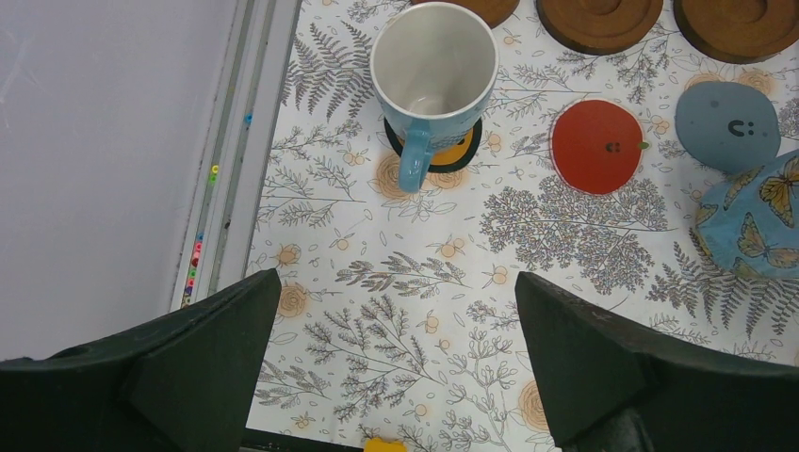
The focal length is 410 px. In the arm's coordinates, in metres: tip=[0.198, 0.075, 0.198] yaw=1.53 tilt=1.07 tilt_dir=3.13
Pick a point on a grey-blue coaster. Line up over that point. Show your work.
Grey-blue coaster: pixel (727, 127)
Spot straight below the gripper: (410, 297)
Error right in the image ~ 0.275 m
Error up in the image ~ 0.144 m
Image right, in the arm's axes = (cos(yaw), sin(yaw)) = (cos(1.53), sin(1.53)) = (0.041, 0.999)
Image up, in the arm's axes = (-sin(yaw), cos(yaw)) = (-0.999, 0.041)
Move = error right * image right + error up * image up = 0.275 * (0.041, 0.999) + 0.144 * (-0.999, 0.041) = (-0.133, 0.281) m
Target = tip + move = (0.198, 0.075) + (-0.133, 0.281) = (0.065, 0.356) m
Distance to move = sqrt((-0.133)**2 + 0.281**2) = 0.311 m
Lined up before the move (within 0.02 m)? 0.311 >= 0.02, so no
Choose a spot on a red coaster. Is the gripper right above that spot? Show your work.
Red coaster: pixel (597, 134)
Spot straight below the gripper: (410, 297)
Error right in the image ~ 0.164 m
Error up in the image ~ 0.141 m
Image right, in the arm's axes = (cos(yaw), sin(yaw)) = (cos(1.53), sin(1.53)) = (0.041, 0.999)
Image up, in the arm's axes = (-sin(yaw), cos(yaw)) = (-0.999, 0.041)
Move = error right * image right + error up * image up = 0.164 * (0.041, 0.999) + 0.141 * (-0.999, 0.041) = (-0.134, 0.170) m
Target = tip + move = (0.198, 0.075) + (-0.134, 0.170) = (0.064, 0.245) m
Distance to move = sqrt((-0.134)**2 + 0.170**2) = 0.216 m
Lined up (within 0.02 m)? 0.216 >= 0.02, so no
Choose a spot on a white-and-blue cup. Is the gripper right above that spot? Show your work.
White-and-blue cup: pixel (433, 61)
Spot straight below the gripper: (410, 297)
Error right in the image ~ 0.021 m
Error up in the image ~ 0.184 m
Image right, in the arm's axes = (cos(yaw), sin(yaw)) = (cos(1.53), sin(1.53)) = (0.041, 0.999)
Image up, in the arm's axes = (-sin(yaw), cos(yaw)) = (-0.999, 0.041)
Move = error right * image right + error up * image up = 0.021 * (0.041, 0.999) + 0.184 * (-0.999, 0.041) = (-0.183, 0.029) m
Target = tip + move = (0.198, 0.075) + (-0.183, 0.029) = (0.015, 0.104) m
Distance to move = sqrt((-0.183)**2 + 0.029**2) = 0.185 m
Lined up (within 0.02 m)? 0.185 >= 0.02, so no
